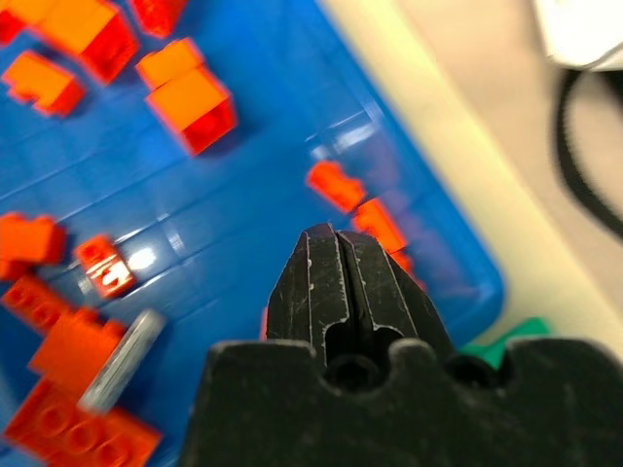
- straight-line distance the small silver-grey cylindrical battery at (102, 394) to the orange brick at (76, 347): 2.4 cm
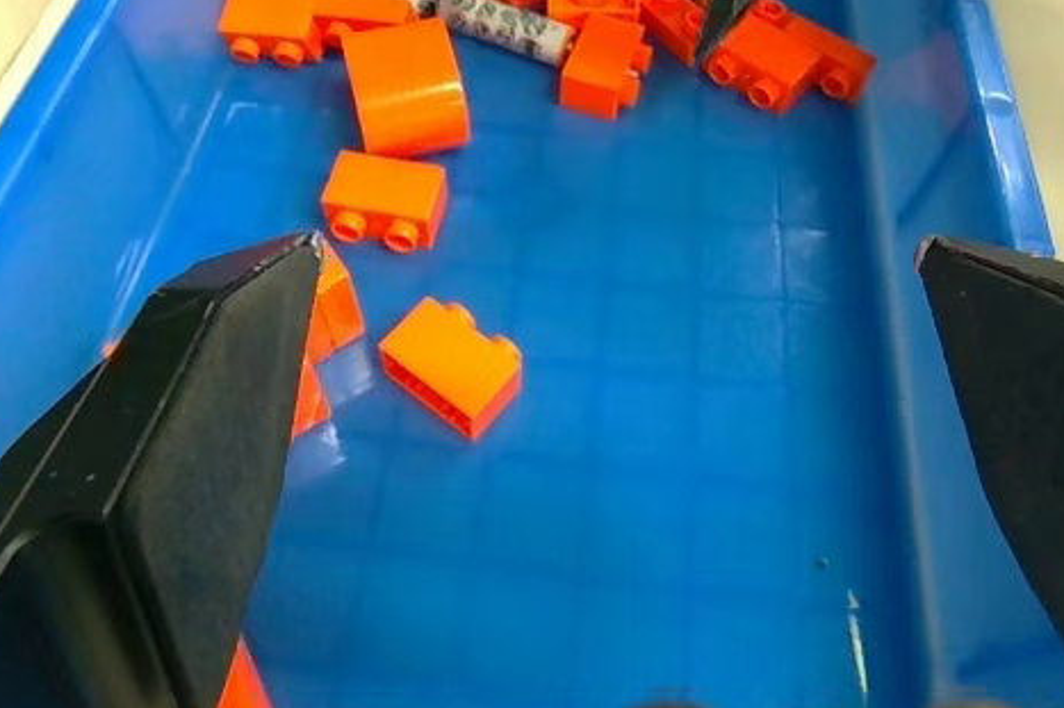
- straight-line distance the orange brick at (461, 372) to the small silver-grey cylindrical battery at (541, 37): 11.5 cm
